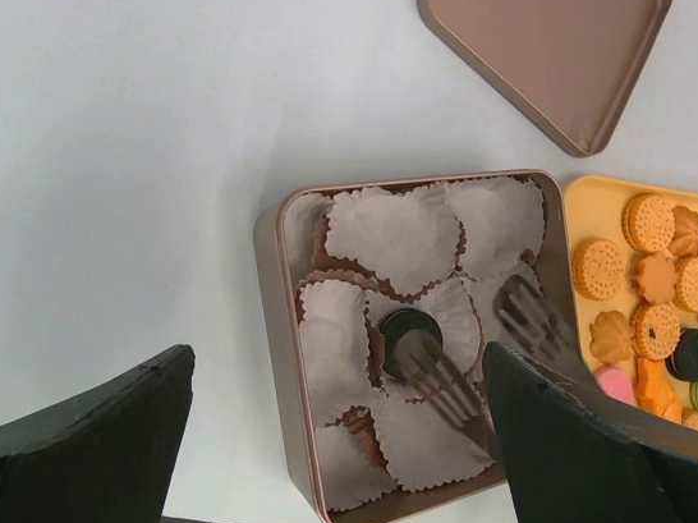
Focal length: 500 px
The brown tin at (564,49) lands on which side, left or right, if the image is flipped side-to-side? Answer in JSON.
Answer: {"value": "left"}
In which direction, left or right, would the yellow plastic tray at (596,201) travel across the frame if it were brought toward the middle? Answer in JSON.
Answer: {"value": "left"}
